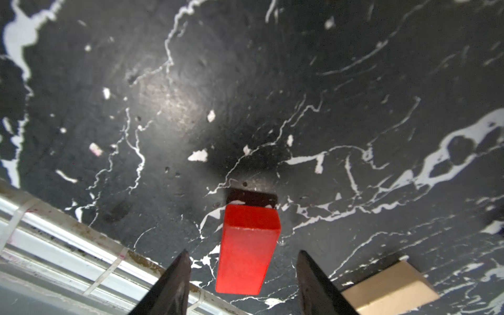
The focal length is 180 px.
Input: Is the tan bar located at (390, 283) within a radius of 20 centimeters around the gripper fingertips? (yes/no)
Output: Yes
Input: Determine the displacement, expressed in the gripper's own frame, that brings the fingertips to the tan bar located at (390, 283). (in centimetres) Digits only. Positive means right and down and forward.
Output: (+10.0, +3.8, +1.2)
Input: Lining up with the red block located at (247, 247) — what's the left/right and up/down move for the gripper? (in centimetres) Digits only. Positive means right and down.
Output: (+0.1, -0.6)
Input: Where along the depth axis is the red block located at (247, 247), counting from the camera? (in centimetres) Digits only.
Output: 9.5
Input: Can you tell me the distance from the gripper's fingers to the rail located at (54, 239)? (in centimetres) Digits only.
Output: 12.8
